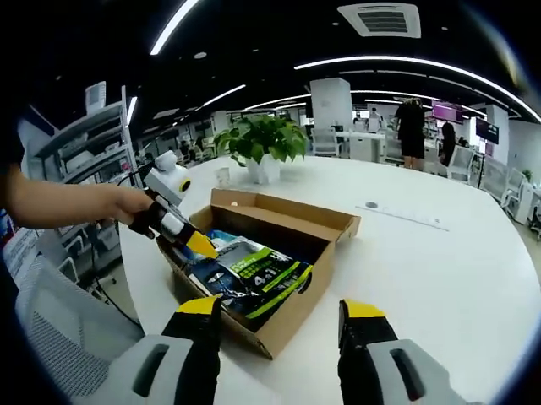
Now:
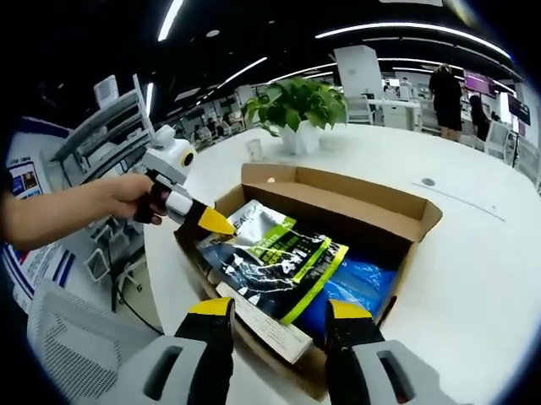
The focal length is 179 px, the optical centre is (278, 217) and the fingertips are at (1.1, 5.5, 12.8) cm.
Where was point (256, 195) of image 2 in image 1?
[221, 214]
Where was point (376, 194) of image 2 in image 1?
[318, 215]
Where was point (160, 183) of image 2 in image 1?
[158, 203]
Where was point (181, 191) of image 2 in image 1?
[175, 214]
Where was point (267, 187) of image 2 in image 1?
[231, 208]
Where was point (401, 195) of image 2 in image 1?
[338, 214]
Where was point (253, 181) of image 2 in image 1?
[219, 203]
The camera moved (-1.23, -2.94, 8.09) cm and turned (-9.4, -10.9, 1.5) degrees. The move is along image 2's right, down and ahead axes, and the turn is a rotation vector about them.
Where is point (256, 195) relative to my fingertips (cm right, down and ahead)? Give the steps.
Same point in image 1: (221, 214)
Lens distortion: small
With the camera's turn undone = (221, 214) rotated by (9.4, 10.9, -1.5) degrees = (256, 186)
Disparity in y = 186 - 195 = -9 px, too small to triangulate
Depth by eye ≈ 29.9 cm
Right of the camera = (x - centre x) · depth / focal length = (256 - 278) · 29.9 / 179 = -3.7 cm
Down from the camera = (y - centre y) · depth / focal length = (195 - 217) · 29.9 / 179 = -3.7 cm
Offset = (right, down, depth) - fingertips = (-3.7, -3.7, 29.9) - (1.1, 5.5, 12.8) = (-4.8, -9.2, 17.1) cm
Between the fingers? no
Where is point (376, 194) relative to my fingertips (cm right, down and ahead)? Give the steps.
Same point in image 1: (318, 215)
Lens distortion: too large to triangulate
Depth by eye ≈ 28.6 cm
Right of the camera ≈ 17.7 cm
Down from the camera ≈ -4.1 cm
Offset = (right, down, depth) - fingertips = (17.7, -4.1, 28.6) - (1.1, 5.5, 12.8) = (16.6, -9.6, 15.8) cm
Between the fingers? no
